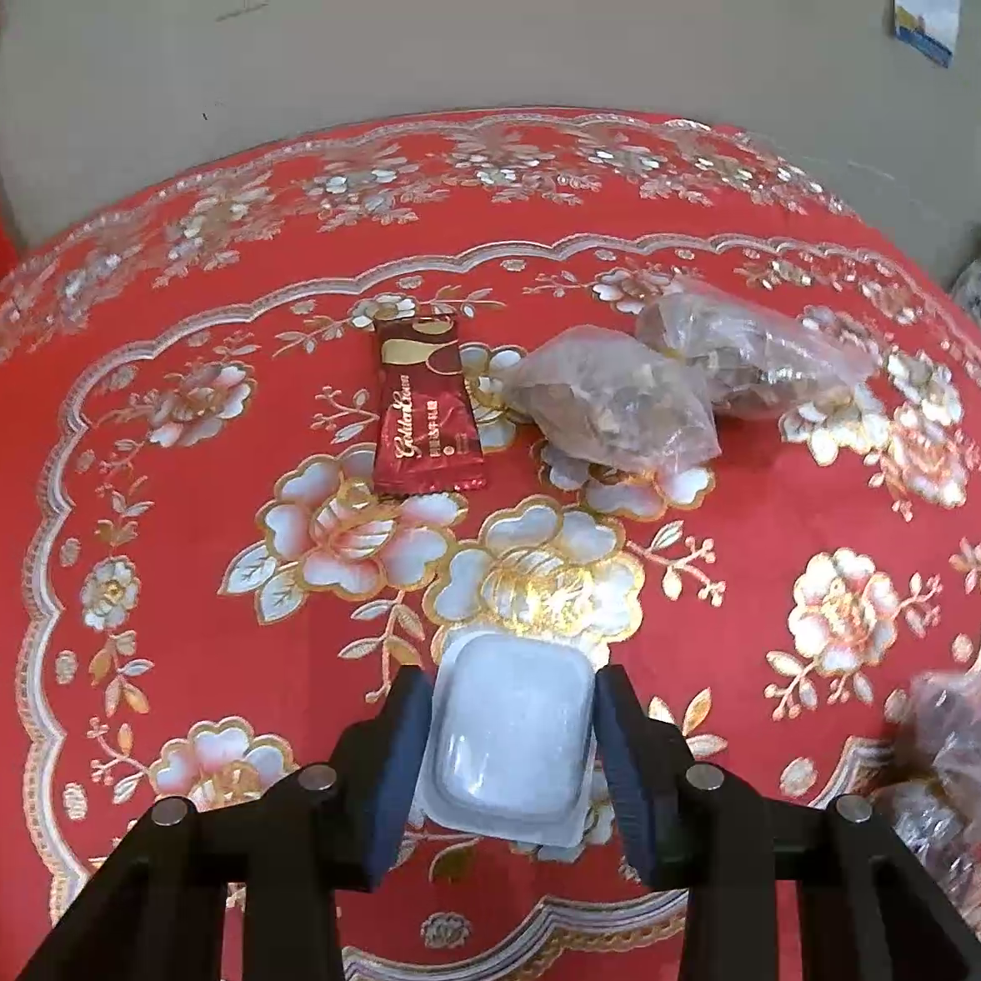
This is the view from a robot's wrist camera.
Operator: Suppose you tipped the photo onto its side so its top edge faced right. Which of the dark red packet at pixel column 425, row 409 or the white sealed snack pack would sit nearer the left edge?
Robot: The white sealed snack pack.
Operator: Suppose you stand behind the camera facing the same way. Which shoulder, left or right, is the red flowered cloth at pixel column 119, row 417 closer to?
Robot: Left.
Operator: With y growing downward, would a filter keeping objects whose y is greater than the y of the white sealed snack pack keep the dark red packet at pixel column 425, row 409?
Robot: No.
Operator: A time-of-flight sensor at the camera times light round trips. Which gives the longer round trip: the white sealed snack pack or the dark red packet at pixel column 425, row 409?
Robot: The dark red packet.
